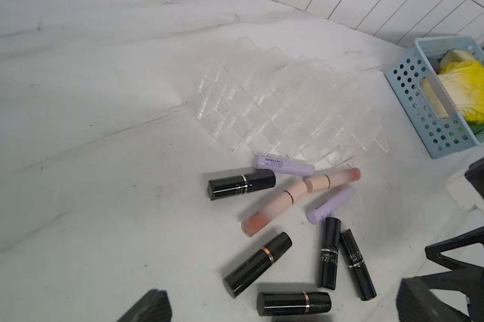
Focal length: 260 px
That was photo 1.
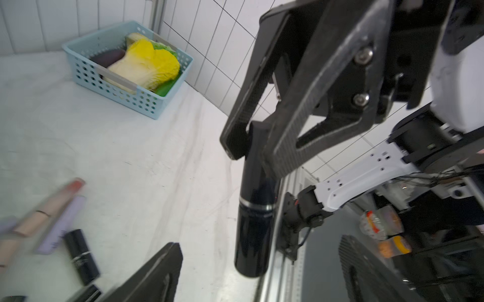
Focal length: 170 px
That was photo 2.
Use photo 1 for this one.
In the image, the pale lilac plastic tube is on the right.
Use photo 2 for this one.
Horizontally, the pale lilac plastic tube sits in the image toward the left.
